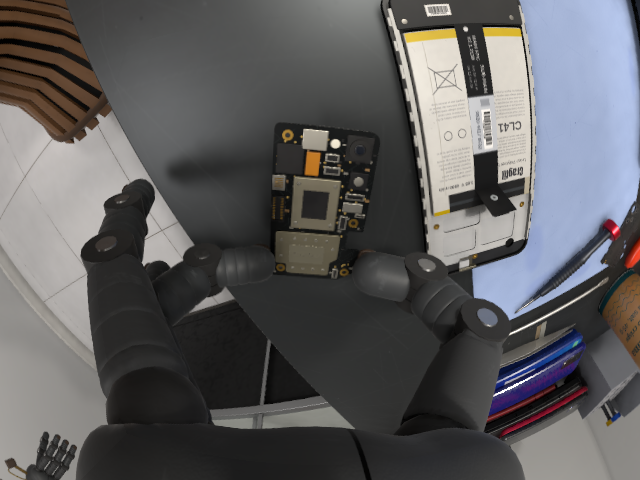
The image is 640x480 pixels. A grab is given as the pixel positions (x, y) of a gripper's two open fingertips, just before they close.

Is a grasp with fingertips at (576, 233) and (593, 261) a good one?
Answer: Yes

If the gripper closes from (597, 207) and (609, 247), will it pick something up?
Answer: Yes

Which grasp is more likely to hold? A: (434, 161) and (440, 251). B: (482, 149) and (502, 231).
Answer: B

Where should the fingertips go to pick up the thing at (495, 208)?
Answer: [[488, 172], [492, 218]]

